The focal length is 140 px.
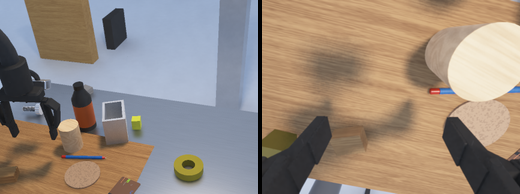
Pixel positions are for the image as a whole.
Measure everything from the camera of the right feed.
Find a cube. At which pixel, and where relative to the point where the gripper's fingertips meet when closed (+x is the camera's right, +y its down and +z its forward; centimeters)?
(275, 143), offset (-17.2, 4.4, 7.9)

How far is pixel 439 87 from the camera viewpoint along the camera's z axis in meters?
0.189

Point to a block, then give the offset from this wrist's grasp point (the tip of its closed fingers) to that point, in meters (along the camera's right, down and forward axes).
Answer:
[349, 140], offset (-0.057, 0.038, 0.078)

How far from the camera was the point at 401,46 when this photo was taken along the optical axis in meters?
0.166

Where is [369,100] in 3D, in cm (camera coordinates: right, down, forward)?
(-3.2, 0.5, 19.7)

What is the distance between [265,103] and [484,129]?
1.103 feet

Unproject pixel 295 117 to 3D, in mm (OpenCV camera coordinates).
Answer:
(-154, 33, 211)

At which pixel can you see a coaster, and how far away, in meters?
[484,119], 0.205 meters

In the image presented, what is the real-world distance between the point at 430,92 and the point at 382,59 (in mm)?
77

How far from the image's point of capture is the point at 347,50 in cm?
16.8

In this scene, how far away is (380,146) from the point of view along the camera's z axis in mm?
235

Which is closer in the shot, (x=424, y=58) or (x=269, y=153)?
(x=424, y=58)

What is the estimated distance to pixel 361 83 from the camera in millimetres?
186

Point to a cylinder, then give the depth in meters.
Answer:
[480,58], 0.098 meters

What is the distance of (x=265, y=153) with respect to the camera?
19.3 centimetres

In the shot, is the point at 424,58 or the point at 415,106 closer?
the point at 424,58

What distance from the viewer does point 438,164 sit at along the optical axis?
252 millimetres

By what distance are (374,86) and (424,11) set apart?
0.105 m

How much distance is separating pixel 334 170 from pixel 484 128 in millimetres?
275

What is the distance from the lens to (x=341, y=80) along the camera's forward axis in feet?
0.604
